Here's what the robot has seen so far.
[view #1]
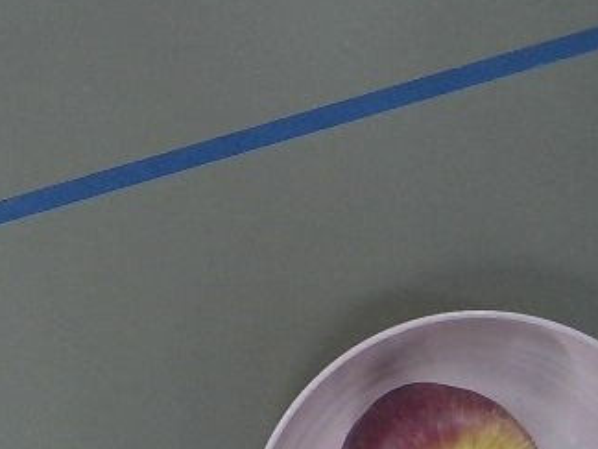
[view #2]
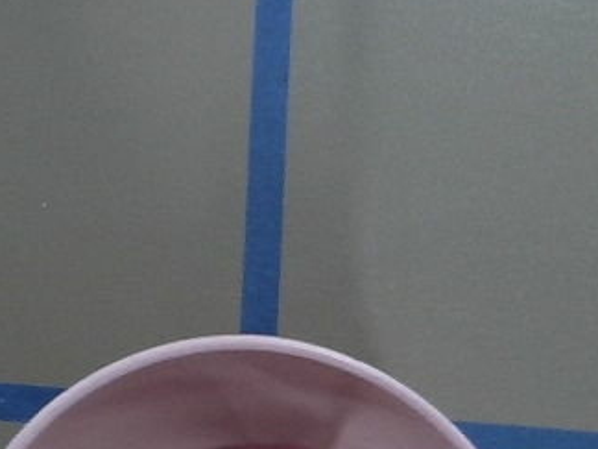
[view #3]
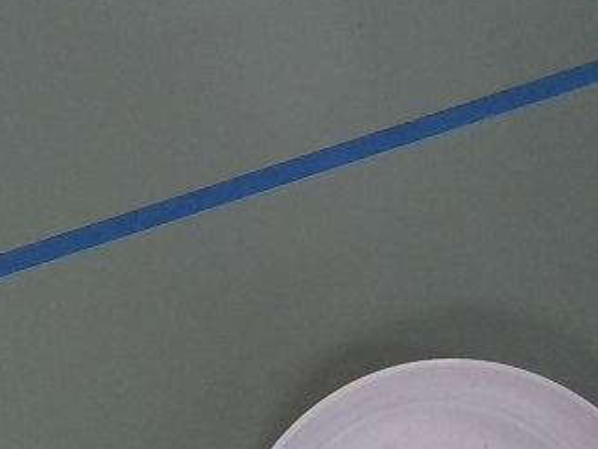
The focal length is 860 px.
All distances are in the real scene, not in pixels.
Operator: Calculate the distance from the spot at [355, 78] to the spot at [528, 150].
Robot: 0.09 metres
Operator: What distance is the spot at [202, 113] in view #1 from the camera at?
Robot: 0.39 metres
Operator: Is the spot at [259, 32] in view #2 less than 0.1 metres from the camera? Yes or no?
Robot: No
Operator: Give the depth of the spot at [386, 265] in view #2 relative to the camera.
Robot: 0.23 metres
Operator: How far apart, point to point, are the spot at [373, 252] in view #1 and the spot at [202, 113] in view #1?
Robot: 0.10 metres
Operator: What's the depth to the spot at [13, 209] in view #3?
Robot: 0.37 metres
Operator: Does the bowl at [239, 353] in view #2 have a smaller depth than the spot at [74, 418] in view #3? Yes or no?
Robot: Yes
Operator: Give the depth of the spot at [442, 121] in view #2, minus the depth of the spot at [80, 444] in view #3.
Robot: -0.13 metres
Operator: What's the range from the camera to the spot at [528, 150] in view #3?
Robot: 0.42 metres
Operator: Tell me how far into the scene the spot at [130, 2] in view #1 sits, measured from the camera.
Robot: 0.38 metres
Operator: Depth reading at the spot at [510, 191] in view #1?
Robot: 0.40 metres
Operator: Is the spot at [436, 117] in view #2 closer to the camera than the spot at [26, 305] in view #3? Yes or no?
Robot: Yes
